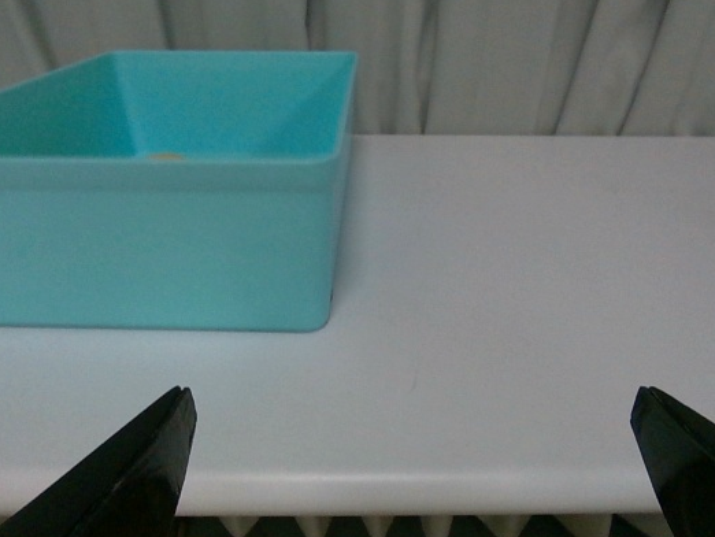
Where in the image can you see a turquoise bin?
(149, 200)

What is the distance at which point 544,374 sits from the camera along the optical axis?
1.032 feet

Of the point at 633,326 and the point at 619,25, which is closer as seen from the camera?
the point at 633,326

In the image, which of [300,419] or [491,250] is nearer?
[300,419]

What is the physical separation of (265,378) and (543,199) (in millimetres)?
355

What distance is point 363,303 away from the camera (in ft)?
1.214

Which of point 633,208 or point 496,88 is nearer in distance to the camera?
point 633,208

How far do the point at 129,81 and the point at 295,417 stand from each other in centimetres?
42.9

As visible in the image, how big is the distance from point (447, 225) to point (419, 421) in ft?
0.798

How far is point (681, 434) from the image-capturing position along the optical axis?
0.281 feet

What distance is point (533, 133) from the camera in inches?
25.06

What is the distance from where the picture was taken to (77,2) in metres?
0.556

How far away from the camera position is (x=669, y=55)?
579mm

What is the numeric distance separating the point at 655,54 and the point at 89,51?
1.980ft

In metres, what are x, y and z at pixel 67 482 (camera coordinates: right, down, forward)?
(-0.039, 0.029, 0.072)

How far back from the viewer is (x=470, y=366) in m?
0.320

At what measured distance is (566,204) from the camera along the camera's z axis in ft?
1.736

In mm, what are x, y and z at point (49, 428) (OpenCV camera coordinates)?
(-159, 83, 279)
